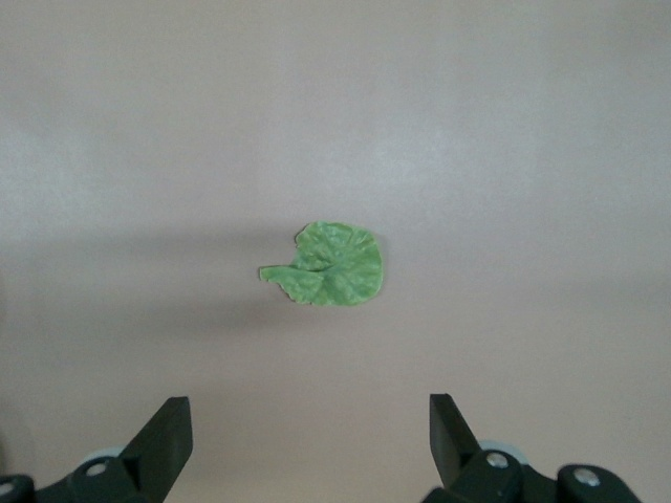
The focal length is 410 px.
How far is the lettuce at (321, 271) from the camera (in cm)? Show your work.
Actual span ~ 10.2 cm
Edge pixels: (321, 221), (321, 305)
Span in pixels = 305 - 221 = 84 px
Distance from the camera = focal length * actual span / span in pixels = 410 * 10.2 / 84 = 49.8 cm
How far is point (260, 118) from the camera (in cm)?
46.7
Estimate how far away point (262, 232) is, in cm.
48.4
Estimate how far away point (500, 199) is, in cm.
48.6
